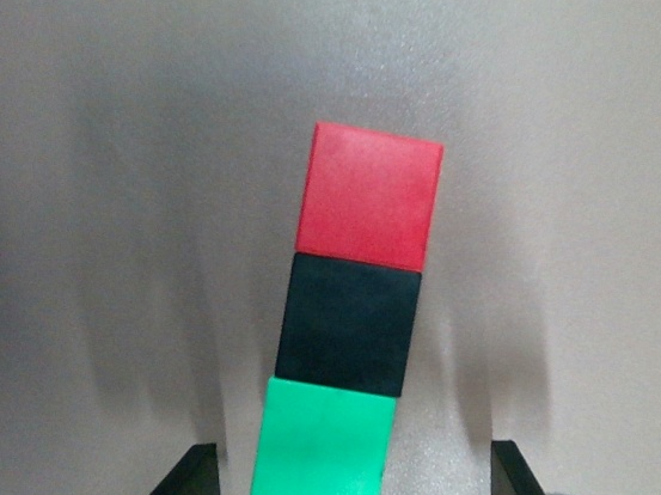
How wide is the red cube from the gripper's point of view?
3.2 cm
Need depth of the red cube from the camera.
11.4 cm
